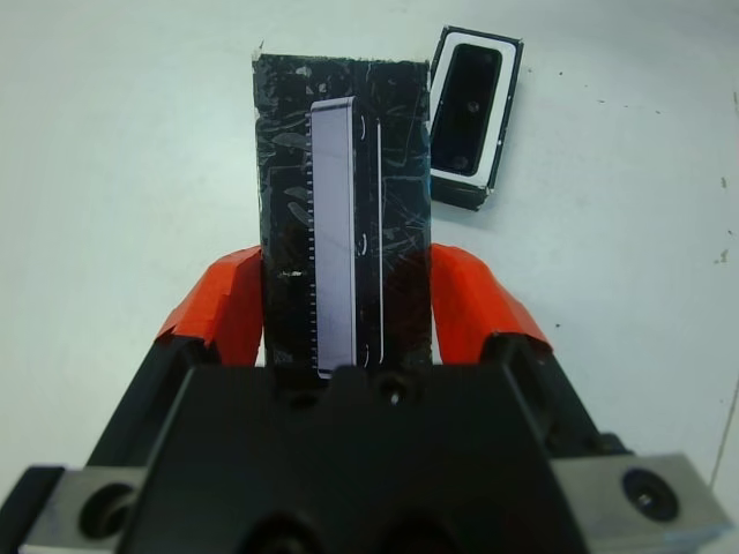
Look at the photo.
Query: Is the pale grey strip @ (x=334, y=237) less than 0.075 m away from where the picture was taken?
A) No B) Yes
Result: A) No
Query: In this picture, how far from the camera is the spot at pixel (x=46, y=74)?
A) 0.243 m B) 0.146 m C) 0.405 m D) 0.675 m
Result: A) 0.243 m
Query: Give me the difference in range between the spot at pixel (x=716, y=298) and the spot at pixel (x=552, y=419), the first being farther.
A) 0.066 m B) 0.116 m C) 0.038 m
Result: B) 0.116 m
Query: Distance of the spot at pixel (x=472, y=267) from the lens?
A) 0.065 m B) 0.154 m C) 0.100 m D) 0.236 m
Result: C) 0.100 m
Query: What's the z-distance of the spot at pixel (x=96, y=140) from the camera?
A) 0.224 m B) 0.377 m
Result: A) 0.224 m
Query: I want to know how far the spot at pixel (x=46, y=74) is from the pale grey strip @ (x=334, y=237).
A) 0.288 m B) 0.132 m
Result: A) 0.288 m
